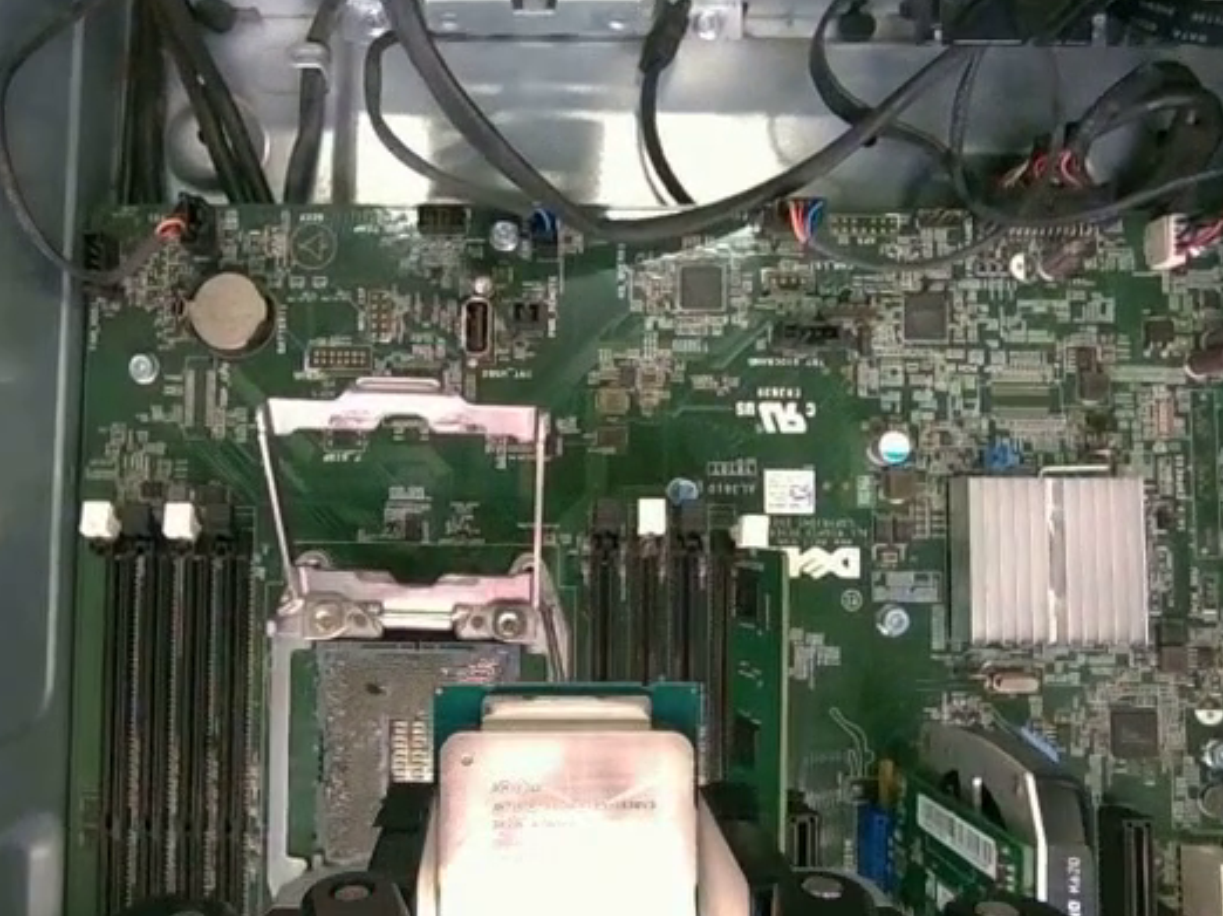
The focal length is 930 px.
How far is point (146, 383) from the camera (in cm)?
24.3
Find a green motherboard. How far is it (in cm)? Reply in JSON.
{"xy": [760, 394], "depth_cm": 24.0}
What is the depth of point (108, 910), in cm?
23.4
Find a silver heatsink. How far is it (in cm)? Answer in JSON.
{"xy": [1046, 547], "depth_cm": 22.4}
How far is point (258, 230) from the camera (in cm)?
24.6
